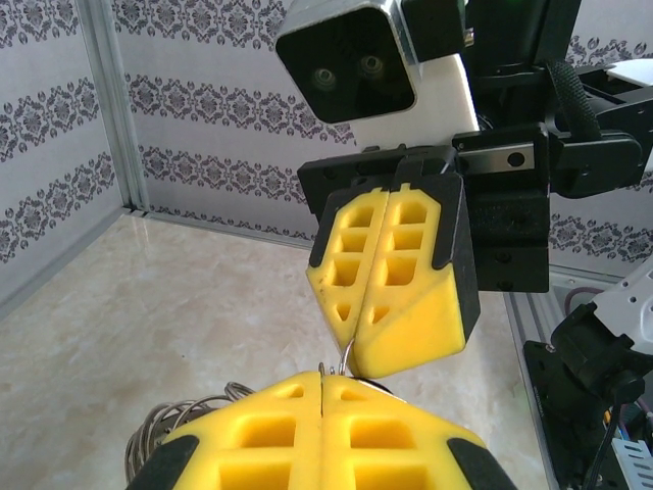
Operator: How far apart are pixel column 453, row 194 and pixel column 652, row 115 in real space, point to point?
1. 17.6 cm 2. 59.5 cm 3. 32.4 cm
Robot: 1. 17.6 cm
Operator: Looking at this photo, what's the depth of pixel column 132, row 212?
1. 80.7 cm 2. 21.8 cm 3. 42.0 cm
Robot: 1. 80.7 cm
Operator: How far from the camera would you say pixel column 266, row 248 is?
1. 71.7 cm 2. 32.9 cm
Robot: 1. 71.7 cm
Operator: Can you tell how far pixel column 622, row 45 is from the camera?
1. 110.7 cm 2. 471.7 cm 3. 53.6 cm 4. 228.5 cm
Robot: 3. 53.6 cm
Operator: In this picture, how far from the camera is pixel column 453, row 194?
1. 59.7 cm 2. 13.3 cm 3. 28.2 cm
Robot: 2. 13.3 cm
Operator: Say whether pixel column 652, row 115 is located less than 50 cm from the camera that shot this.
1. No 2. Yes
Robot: 2. Yes
